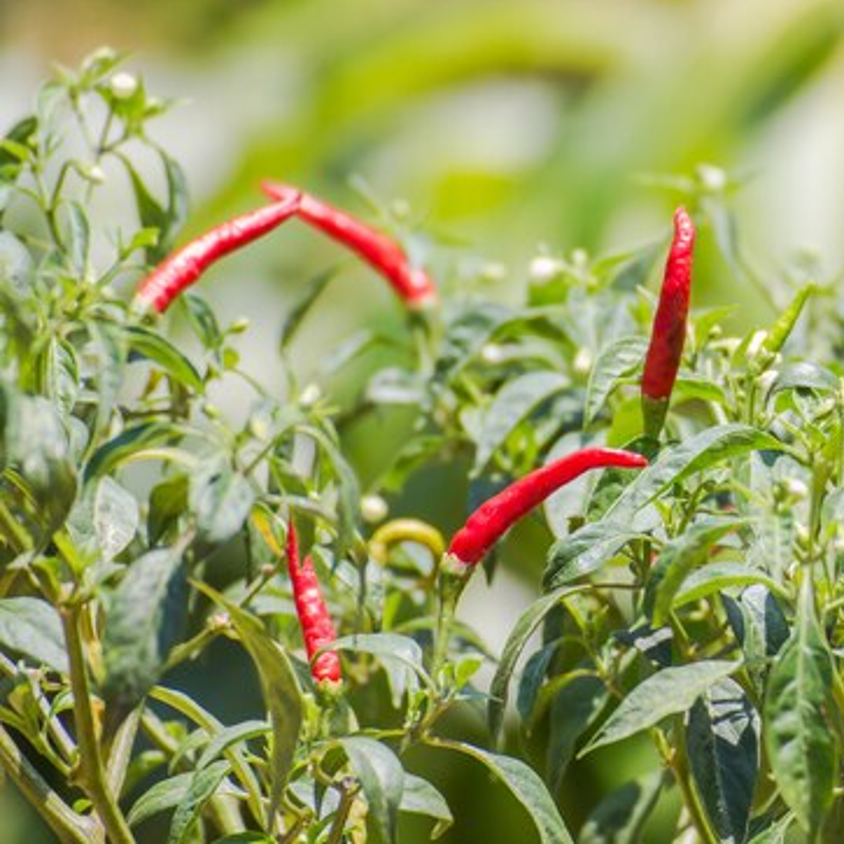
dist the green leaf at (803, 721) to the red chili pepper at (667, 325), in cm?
13.5 cm
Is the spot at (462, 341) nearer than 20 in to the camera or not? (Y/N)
N
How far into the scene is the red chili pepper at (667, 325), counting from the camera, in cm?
77.4 cm
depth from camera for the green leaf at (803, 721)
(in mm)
678 mm
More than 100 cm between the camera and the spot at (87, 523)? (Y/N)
N
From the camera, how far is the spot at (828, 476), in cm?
72.8 cm
